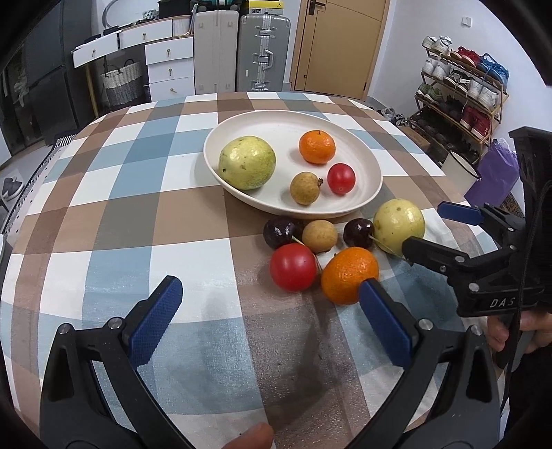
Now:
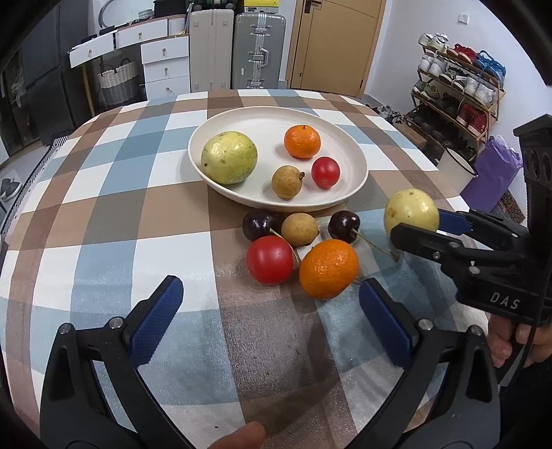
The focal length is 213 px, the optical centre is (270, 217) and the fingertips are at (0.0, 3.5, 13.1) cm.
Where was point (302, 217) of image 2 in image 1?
[323, 225]
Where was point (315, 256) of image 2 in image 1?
[339, 263]
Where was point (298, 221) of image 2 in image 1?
[320, 228]
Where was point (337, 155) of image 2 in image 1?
[351, 161]
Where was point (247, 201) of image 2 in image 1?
[267, 207]
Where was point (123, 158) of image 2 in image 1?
[133, 160]
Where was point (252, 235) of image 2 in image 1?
[275, 242]
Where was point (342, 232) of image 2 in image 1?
[360, 239]
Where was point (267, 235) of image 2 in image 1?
[290, 243]
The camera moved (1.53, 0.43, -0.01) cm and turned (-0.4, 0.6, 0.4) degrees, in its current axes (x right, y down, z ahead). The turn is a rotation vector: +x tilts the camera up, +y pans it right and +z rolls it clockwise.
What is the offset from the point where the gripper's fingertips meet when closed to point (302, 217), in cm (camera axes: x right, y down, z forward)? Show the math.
Match in image 1: (323, 225)
Lens distortion: small
Without the rotation = (323, 225) rotated by (0.4, -0.6, -0.4) degrees = (321, 223)
Shift in x = 321 - 302 = 19 px
Pixels from centre = 321 - 270 = 51 px
Depth = (focal length × move right - pixels from centre × move ahead) / shift = (213 × 1.53 - 51 × (-0.01)) / 19 = (325.89 - (-0.51)) / 19 = 326.4 / 19 = 17.2 cm
Right of the camera = (x - centre x) × depth / focal length = (302 - 270) × 17.2 / 213 = 2.6 cm
Down from the camera = (y - centre y) × depth / focal length = (217 - 217) × 17.2 / 213 = 0.0 cm
Offset = (right, down, depth) - fingertips = (2.6, 0.0, 17.2) - (0.0, 3.5, 13.1) = (2.6, -3.5, 4.1) cm
Would the fingertips close on that exact spot? no
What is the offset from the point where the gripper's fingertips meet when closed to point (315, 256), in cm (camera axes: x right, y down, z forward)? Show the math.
Match in image 1: (339, 263)
Lens distortion: too large to triangulate
Depth ≈ 13.2 cm
Right of the camera = (x - centre x) × depth / focal length = (315 - 270) × 13.2 / 213 = 2.8 cm
Down from the camera = (y - centre y) × depth / focal length = (256 - 217) × 13.2 / 213 = 2.4 cm
Offset = (right, down, depth) - fingertips = (2.8, 2.4, 13.2) - (0.0, 3.5, 13.1) = (2.8, -1.1, 0.1) cm
Would the fingertips close on that exact spot? maybe
